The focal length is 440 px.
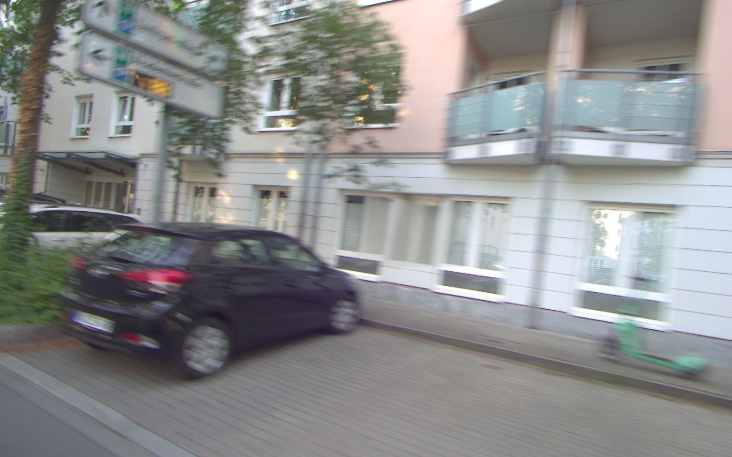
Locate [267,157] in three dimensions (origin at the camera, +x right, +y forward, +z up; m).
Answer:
(-2.63, 12.19, 1.82)

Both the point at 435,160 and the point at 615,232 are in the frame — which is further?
the point at 435,160

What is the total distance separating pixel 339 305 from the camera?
21.2 feet

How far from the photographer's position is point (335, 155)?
10.9 metres

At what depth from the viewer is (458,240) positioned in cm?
926

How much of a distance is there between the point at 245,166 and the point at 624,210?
9.51 m

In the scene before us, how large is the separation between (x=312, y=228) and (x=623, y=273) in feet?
22.5

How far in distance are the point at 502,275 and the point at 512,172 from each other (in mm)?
1929

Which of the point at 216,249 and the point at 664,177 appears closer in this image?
the point at 216,249

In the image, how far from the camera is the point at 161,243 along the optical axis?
4374 millimetres

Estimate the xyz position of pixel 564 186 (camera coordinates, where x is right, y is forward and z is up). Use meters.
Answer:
(3.64, 7.97, 0.73)

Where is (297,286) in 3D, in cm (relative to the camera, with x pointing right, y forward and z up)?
(-84, 554, -71)

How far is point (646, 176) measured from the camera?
723cm

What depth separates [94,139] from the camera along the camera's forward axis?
17.4 m

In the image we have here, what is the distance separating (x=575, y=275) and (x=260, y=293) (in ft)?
18.6

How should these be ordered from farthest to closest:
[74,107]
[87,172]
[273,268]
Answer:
[87,172] → [74,107] → [273,268]

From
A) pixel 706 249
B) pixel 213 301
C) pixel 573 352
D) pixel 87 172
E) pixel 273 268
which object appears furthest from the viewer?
pixel 87 172

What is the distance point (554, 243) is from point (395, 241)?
3.37 m

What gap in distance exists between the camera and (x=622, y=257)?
7476 mm

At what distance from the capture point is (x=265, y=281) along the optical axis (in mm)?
5068

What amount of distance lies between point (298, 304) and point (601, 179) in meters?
5.69

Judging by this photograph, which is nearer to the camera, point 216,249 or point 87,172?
point 216,249

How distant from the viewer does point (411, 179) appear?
974 cm
